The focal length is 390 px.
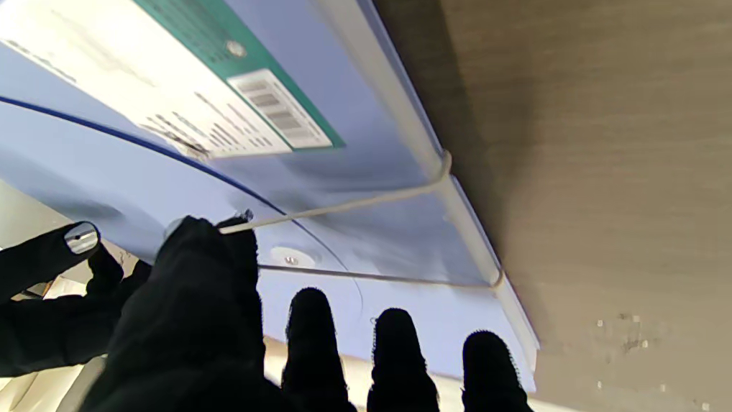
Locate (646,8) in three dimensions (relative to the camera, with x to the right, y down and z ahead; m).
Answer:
(0.056, -0.039, 0.082)

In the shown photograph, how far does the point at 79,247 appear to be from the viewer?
0.671ft

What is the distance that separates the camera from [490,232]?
16.6cm

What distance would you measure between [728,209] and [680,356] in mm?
150

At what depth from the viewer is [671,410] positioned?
1.063 ft

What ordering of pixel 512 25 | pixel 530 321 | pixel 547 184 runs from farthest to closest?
pixel 530 321 > pixel 547 184 > pixel 512 25

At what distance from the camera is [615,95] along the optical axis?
101 mm

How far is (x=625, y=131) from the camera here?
0.359 ft

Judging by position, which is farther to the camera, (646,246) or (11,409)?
(11,409)

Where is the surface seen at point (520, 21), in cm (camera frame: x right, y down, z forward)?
(3.4, -4.2, 9.1)

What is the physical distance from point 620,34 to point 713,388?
0.28 m

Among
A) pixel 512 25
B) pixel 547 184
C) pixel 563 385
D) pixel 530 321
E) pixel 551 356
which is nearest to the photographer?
pixel 512 25

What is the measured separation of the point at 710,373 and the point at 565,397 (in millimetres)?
178

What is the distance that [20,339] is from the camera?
19.9 cm

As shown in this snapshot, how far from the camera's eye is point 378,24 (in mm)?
91

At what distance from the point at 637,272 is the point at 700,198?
0.05m

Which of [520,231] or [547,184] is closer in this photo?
[547,184]

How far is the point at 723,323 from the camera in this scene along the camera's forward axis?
0.605 ft

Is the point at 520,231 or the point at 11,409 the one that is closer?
the point at 520,231

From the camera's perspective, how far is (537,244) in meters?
0.17

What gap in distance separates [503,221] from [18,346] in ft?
0.84

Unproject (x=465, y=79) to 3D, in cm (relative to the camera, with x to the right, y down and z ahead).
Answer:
(2.7, -3.4, 10.8)

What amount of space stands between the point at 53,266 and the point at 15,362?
0.189ft
